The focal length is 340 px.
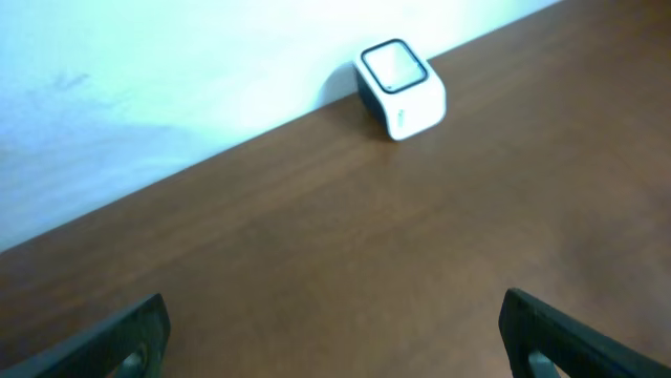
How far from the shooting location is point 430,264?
0.367m

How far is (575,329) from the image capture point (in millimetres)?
69

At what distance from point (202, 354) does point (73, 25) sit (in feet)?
1.209

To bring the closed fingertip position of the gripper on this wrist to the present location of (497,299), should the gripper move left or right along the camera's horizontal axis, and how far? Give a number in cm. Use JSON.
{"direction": "right", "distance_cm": 15.9}

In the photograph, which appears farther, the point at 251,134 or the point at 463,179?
the point at 251,134

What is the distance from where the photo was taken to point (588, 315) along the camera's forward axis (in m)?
0.311

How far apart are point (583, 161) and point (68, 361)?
50.6 centimetres

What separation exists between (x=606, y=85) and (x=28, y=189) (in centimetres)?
81.4

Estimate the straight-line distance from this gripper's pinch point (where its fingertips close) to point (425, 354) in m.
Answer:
0.261

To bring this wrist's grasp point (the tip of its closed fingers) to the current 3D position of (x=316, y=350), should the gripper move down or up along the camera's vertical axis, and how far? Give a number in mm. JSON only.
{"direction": "down", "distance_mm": 122}

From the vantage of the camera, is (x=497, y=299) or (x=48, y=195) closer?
(x=497, y=299)

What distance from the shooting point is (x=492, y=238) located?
373mm

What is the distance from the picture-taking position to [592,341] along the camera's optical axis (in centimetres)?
6.4

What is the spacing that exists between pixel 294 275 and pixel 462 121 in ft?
1.055

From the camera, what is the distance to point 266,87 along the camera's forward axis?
0.500 meters

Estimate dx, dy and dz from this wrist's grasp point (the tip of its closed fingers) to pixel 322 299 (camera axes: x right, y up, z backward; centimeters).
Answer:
(-1.4, -8.2, -26.5)

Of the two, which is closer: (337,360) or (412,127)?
(337,360)

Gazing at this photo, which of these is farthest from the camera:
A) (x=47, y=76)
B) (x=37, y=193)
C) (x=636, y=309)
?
(x=37, y=193)

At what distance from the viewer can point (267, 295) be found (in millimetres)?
374

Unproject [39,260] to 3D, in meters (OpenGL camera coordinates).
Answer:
(-0.403, -0.096, -0.457)

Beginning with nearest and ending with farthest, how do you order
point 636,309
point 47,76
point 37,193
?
1. point 636,309
2. point 47,76
3. point 37,193

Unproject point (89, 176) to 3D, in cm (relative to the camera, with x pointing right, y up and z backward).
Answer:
(-34.3, 1.8, -46.8)

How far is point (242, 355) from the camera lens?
0.338 metres

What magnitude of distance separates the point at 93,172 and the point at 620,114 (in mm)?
722

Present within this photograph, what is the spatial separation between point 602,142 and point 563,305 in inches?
9.32

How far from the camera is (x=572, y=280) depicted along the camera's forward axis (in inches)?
13.07

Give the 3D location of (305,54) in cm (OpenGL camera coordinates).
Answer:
(-4.5, 19.7, -49.3)
